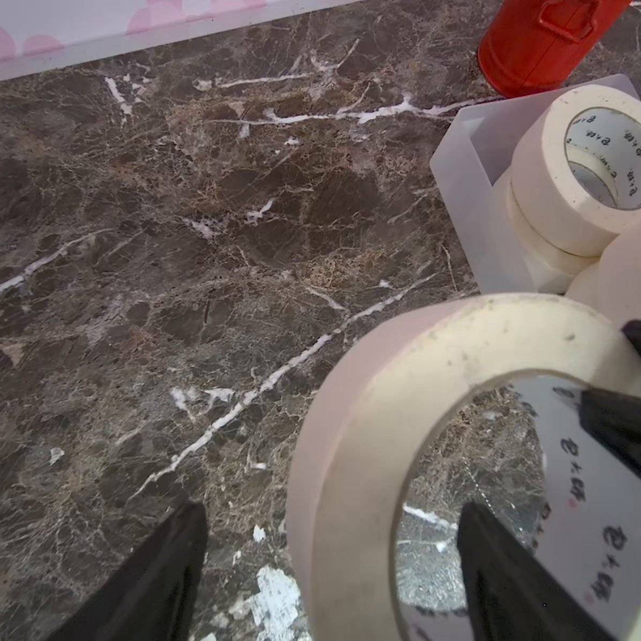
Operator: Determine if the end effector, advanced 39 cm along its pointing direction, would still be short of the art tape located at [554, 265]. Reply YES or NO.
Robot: NO
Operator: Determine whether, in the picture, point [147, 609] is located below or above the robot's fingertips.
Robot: Below
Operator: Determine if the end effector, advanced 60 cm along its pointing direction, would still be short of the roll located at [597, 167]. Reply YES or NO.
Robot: NO
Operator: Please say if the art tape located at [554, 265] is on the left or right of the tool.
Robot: Right
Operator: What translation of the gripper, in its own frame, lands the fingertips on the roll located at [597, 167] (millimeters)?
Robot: 224 mm right, then 57 mm up, then 262 mm forward
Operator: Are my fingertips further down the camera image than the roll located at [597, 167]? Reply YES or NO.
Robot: YES
